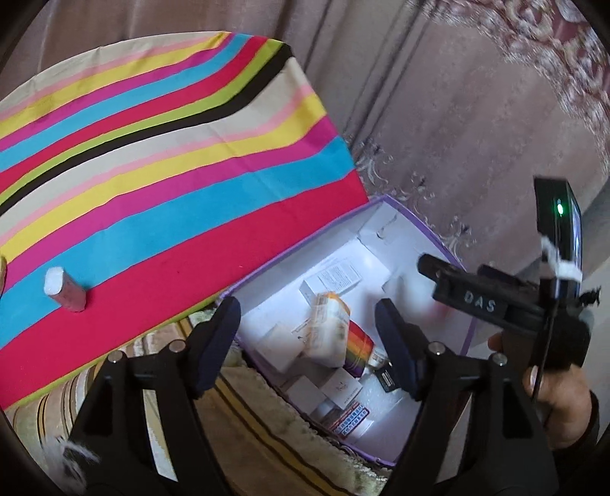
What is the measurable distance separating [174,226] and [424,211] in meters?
0.95

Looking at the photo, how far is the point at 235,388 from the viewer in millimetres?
125

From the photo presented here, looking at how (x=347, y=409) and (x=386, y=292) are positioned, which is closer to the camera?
(x=347, y=409)

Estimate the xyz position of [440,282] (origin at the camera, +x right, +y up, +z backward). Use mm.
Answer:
(84, -28, -129)

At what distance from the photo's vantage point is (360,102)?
0.85 meters

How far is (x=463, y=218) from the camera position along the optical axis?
2.585 ft

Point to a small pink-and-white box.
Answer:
(65, 293)

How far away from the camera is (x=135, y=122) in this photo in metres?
0.31

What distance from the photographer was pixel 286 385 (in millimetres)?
220

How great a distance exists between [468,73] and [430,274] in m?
0.88

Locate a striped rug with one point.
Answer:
(247, 438)

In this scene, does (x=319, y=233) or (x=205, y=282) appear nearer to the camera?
(x=205, y=282)

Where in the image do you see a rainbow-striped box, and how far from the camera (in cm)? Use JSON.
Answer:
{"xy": [359, 347], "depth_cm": 26.6}

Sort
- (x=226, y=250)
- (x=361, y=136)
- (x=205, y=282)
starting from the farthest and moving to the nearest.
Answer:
(x=361, y=136)
(x=226, y=250)
(x=205, y=282)

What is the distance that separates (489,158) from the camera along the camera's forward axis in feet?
2.10

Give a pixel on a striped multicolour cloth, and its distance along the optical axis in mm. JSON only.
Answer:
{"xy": [153, 171], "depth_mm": 255}

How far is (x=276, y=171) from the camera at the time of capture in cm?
32.2

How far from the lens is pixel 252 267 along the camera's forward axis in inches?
8.73

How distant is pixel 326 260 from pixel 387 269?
120 mm

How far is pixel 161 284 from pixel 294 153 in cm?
27.9

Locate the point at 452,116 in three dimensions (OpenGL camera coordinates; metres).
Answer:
(0.549, 0.466, -0.673)

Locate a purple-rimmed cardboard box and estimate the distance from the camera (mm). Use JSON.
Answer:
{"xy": [386, 205], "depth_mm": 360}

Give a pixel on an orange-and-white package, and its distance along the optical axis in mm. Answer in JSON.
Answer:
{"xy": [327, 323], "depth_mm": 260}
